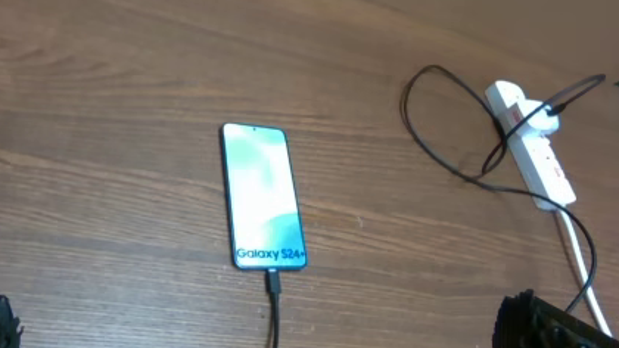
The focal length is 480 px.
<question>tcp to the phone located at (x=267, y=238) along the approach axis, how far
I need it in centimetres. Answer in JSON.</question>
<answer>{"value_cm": 30.5}</answer>
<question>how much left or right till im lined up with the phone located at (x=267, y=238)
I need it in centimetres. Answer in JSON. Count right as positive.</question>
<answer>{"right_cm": 1.9}</answer>
